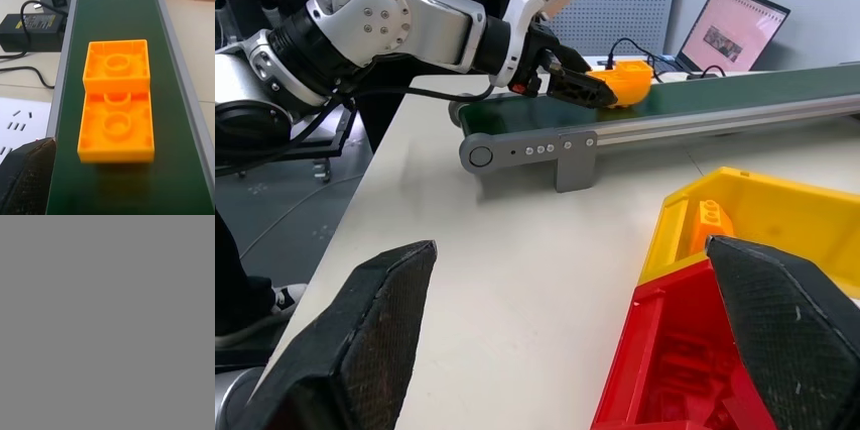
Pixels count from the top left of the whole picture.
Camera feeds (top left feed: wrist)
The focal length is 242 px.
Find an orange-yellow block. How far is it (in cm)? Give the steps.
Position in the image: (116, 105)
Edge pixels: (80, 128), (152, 126)
Apparent span = sqrt((152 - 80)**2 + (128 - 126)**2) = 72 px
Physical span ~ 3.4 cm
Distance = focal length * physical span / apparent span = 242 * 3.4 / 72 = 11.4 cm
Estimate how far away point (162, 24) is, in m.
0.228
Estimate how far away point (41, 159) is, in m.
0.083
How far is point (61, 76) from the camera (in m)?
0.193
